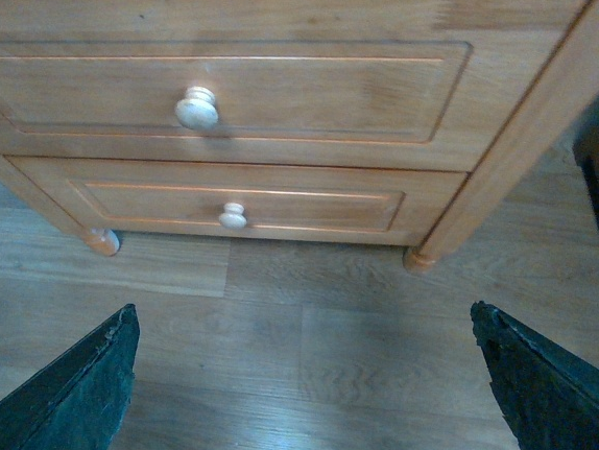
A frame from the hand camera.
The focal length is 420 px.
- Left or right of the claw is the round pale knob @ (196,113)?
- For the round pale knob @ (196,113), it's left.
- how far to the drawer @ (365,206) from the fingertips
- Something like 28.7 cm.
- Estimate how much forward motion is left before the fingertips draw even with the round pale knob @ (196,113).
- 17.7 cm in the pointing direction.
